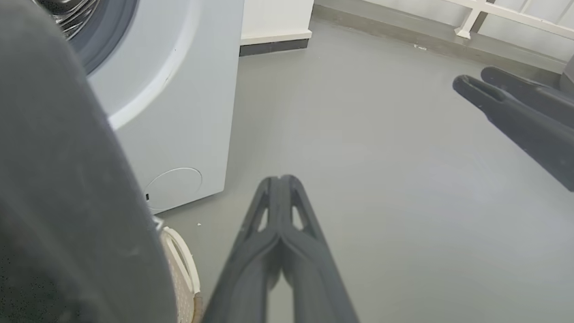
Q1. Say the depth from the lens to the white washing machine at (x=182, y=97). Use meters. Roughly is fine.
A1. Approx. 0.51 meters.

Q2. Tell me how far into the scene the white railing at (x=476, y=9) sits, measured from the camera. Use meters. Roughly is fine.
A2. Approx. 1.65 meters.

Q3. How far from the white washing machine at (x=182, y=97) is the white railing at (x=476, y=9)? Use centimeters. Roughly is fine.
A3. Approx. 173 centimeters.

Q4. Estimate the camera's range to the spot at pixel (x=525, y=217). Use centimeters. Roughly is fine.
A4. Approx. 90 centimeters.

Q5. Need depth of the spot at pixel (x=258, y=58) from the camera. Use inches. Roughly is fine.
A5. Approx. 50 inches.

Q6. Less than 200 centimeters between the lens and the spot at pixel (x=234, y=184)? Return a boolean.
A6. True

